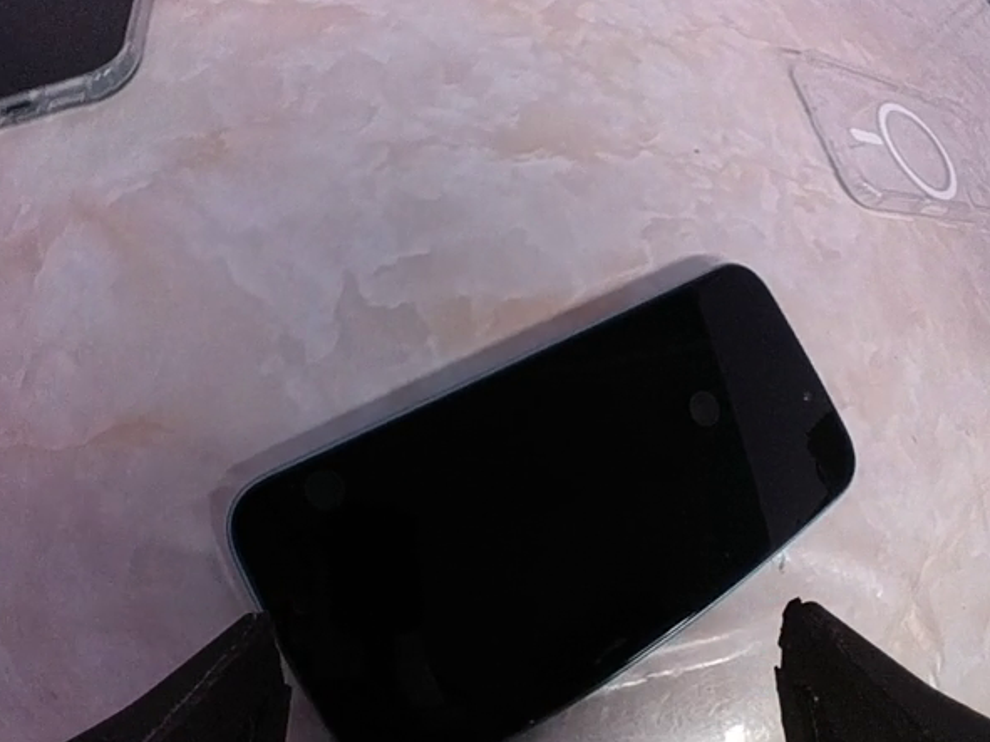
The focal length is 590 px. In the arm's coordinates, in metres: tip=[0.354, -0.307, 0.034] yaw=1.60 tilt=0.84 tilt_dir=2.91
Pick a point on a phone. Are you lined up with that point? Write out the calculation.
Phone: pixel (463, 565)
Where the gripper would land, going straight down: (505, 637)
Offset right in the image: about -0.009 m
Offset up in the image: about 0.015 m
Image right, in the arm's axes = (cos(yaw), sin(yaw)) = (cos(1.60), sin(1.60)) = (-0.029, 1.000)
Image up, in the arm's axes = (-sin(yaw), cos(yaw)) = (-1.000, -0.029)
Move = offset right * image right + offset up * image up = -0.009 * (-0.029, 1.000) + 0.015 * (-1.000, -0.029) = (-0.015, -0.009) m
New position = tip + move = (0.354, -0.307) + (-0.015, -0.009) = (0.339, -0.316) m
Distance to move = sqrt((-0.015)^2 + (-0.009)^2) = 0.017 m
Lined up (within 0.02 m)? 0.017 < 0.02, so yes
